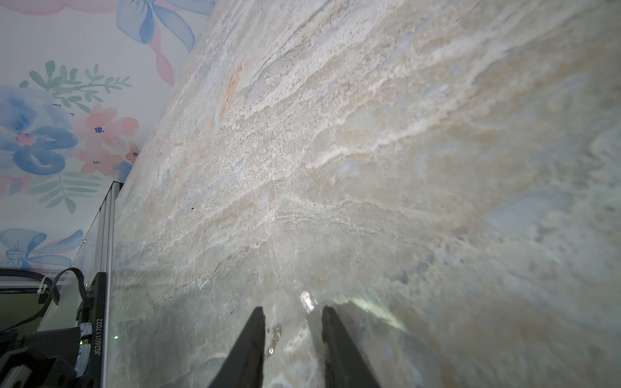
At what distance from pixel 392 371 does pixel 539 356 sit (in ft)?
0.14

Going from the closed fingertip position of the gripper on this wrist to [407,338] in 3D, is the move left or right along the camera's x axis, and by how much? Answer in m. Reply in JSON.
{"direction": "right", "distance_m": 0.040}

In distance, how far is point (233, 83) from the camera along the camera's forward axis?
0.23 m

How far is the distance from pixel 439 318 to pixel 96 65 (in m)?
0.53

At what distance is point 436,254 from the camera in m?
0.08

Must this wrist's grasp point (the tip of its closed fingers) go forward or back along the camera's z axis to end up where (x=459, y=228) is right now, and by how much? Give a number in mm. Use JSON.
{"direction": "back", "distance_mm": 17}

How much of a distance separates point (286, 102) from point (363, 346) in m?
0.14

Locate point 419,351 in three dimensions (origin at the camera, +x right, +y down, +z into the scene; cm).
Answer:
(4.3, 5.2, 7.6)

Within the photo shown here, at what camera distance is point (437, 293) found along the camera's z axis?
0.254 ft

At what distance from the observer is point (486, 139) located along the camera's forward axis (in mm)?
80

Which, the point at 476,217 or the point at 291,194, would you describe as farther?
the point at 291,194

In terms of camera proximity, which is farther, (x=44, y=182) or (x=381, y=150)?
(x=44, y=182)

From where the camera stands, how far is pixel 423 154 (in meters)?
0.09

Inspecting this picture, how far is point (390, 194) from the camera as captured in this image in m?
0.10

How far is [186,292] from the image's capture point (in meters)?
0.18

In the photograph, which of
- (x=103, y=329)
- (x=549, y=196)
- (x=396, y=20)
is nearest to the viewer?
(x=549, y=196)

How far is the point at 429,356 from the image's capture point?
7.4cm

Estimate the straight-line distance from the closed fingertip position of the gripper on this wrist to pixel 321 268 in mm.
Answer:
24

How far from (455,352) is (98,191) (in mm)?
632

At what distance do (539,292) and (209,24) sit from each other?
0.42 metres

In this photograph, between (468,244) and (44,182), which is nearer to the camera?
(468,244)

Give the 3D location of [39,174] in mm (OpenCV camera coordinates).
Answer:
(-481, -35, 405)

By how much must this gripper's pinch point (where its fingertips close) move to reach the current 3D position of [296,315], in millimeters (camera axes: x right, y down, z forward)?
(-1, 7, 15)

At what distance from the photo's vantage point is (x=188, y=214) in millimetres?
213

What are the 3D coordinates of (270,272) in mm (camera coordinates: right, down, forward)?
(-15, 43, 129)

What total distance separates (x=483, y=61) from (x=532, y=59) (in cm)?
1.4

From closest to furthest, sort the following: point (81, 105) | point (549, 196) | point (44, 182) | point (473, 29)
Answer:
1. point (549, 196)
2. point (473, 29)
3. point (81, 105)
4. point (44, 182)
